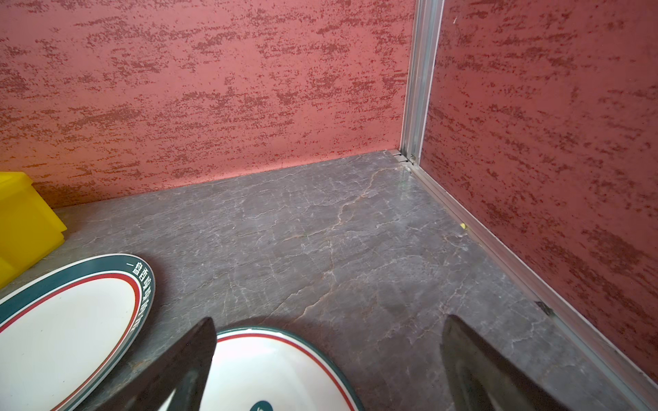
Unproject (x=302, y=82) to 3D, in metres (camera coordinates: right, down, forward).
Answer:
(-0.040, -0.195, 0.409)

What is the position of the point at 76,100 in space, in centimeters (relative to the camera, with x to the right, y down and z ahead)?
(-38.5, -14.4, 35.7)

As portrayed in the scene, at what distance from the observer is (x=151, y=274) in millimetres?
249

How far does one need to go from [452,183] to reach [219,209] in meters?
0.403

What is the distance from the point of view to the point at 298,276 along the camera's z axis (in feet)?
0.839

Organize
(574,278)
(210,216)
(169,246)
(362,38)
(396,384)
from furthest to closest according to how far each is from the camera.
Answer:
(362,38) > (210,216) > (169,246) > (574,278) > (396,384)

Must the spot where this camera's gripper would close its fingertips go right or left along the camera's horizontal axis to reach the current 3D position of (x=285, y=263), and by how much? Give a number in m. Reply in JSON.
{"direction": "left", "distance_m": 0.046}

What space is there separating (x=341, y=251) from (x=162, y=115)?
0.369 meters

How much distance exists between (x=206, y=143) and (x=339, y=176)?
255mm

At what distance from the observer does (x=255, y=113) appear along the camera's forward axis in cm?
42.0

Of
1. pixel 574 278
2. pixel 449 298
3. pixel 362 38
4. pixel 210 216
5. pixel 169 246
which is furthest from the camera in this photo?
pixel 362 38

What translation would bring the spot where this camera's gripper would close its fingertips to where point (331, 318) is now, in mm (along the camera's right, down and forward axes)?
(8, 54, 123)

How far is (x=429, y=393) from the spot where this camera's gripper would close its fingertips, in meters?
0.135

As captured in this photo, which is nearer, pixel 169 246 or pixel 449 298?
pixel 449 298

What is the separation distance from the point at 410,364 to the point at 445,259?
116 mm

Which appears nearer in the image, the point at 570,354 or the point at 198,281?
the point at 570,354

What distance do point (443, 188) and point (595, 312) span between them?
249mm

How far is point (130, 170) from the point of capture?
43.2 centimetres

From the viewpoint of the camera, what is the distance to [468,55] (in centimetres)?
33.5

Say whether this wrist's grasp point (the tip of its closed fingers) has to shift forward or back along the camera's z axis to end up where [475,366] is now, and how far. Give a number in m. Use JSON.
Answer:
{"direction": "back", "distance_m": 0.026}

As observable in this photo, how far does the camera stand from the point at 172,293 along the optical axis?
0.829ft

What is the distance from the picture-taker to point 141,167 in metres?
0.433

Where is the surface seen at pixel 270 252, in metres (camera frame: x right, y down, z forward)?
(-0.067, 0.061, 0.286)

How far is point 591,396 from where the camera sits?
0.159 m

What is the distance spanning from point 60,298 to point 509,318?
0.451 metres

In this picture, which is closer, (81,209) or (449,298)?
(449,298)

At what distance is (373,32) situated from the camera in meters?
0.392
